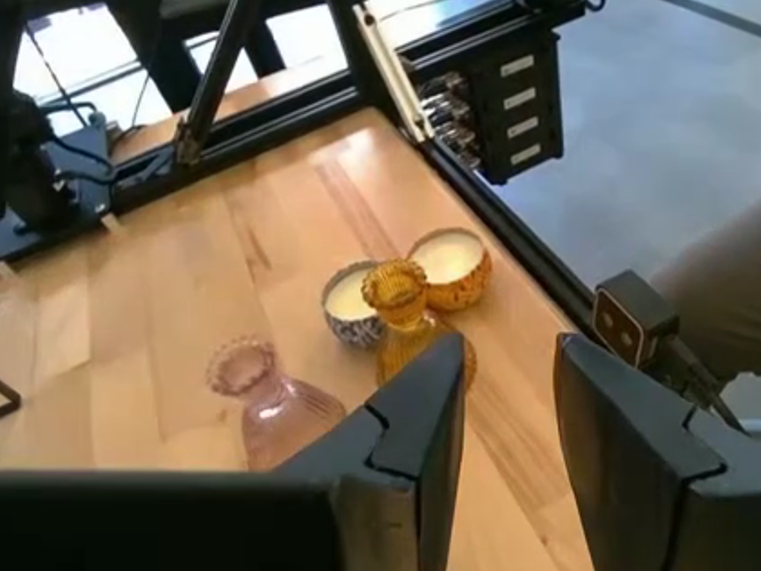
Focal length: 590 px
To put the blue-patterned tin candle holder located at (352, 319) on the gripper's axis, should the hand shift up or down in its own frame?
Down.
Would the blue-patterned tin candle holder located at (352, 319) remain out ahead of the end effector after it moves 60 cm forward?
No.
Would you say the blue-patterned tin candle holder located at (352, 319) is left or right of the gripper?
Left.
